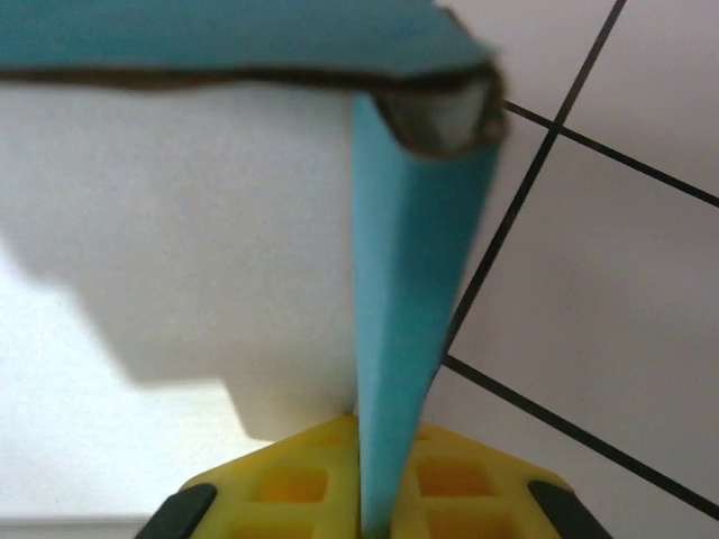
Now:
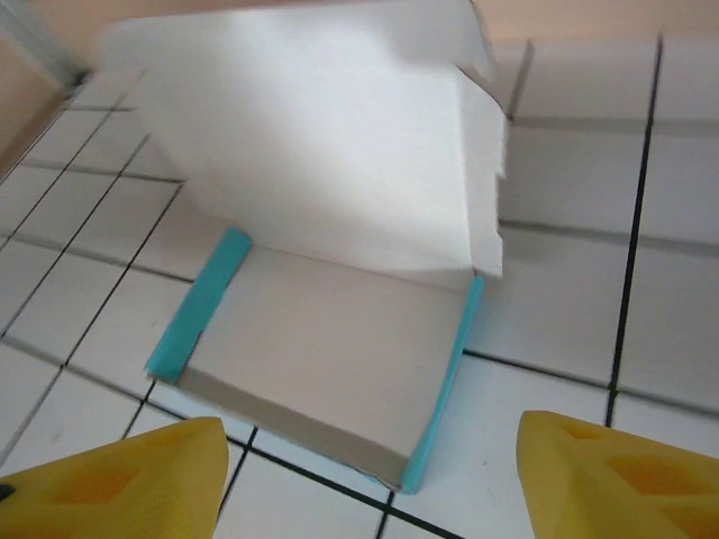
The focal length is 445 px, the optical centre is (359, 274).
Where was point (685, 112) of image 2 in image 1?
[618, 127]
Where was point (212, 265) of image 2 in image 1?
out of view
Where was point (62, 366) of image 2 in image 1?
out of view
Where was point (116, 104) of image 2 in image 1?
out of view
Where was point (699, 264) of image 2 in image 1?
[523, 449]
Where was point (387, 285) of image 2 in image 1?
out of view
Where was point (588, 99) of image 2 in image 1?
[480, 37]
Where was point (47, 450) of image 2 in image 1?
out of view
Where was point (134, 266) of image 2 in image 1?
out of view
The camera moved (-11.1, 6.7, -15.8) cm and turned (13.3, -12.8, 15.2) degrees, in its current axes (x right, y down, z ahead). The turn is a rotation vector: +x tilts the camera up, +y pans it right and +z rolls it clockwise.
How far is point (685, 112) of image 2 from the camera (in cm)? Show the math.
Same point in image 1: (618, 127)
Lens distortion: small
With the camera's turn undone = (618, 127) rotated by (-13.3, 12.8, -15.2) degrees = (705, 140)
Shift in y = 140 - 112 = 28 px
Pixels from centre = 140 - 274 = -134 px
Depth = (focal length * move down - pixels from centre * move ahead) / shift = (445 * 6.7 - (-134) * (-15.8)) / 28 = (2981.5 - 2117.2) / 28 = 864.3 / 28 = 30.9 cm
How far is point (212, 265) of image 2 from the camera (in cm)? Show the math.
Same point in image 1: out of view, so can't triangulate
Depth by eye ~ 34.8 cm
